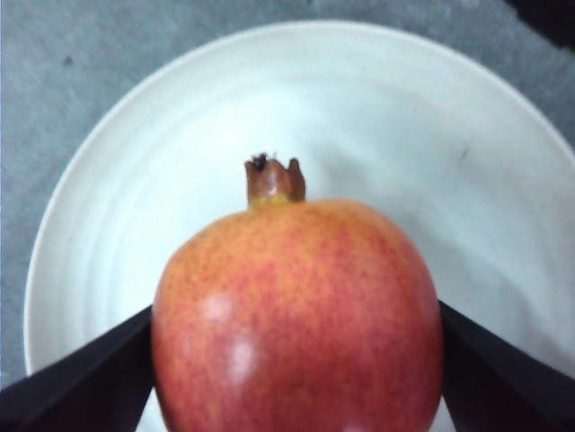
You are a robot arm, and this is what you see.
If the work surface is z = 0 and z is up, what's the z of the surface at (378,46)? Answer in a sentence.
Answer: Its height is 0.020 meters.
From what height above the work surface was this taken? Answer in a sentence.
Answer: The camera is at 0.159 meters.
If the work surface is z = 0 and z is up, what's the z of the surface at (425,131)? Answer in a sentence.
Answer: It's 0.000 meters up.
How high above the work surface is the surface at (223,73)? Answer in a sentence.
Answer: Its height is 0.018 meters.
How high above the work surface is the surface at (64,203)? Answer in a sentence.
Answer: Its height is 0.018 meters.
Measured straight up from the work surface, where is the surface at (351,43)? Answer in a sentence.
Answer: Its height is 0.020 meters.
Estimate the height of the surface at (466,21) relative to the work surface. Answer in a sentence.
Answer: It's 0.000 meters up.
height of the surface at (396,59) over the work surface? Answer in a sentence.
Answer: Its height is 0.018 meters.
